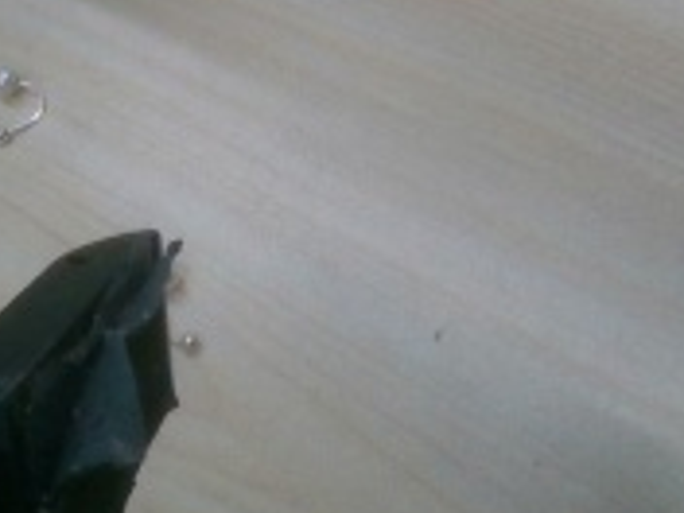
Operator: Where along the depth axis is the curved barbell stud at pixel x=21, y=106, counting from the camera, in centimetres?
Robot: 17.5 centimetres
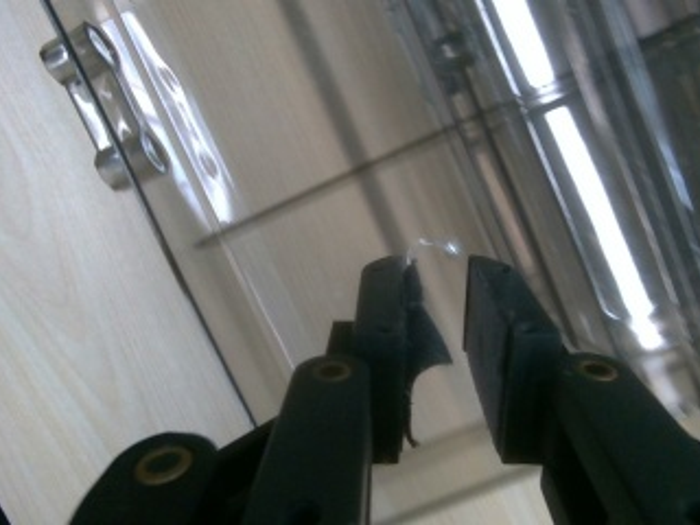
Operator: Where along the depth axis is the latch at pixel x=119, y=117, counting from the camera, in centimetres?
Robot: 19.1 centimetres
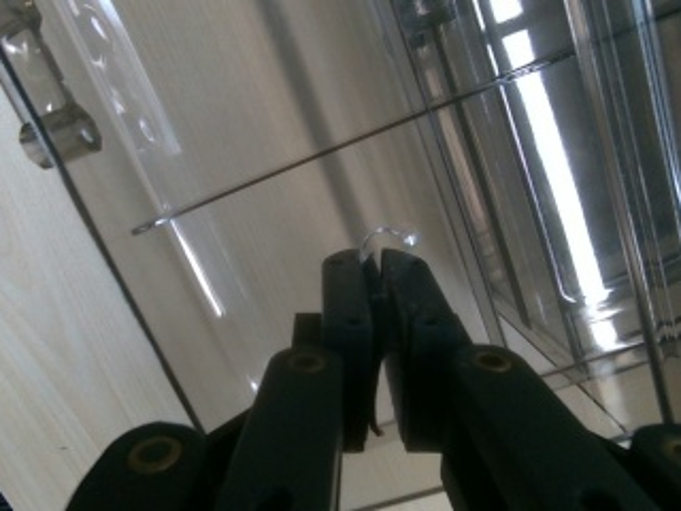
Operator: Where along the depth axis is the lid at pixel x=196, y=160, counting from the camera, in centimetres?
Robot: 17.3 centimetres
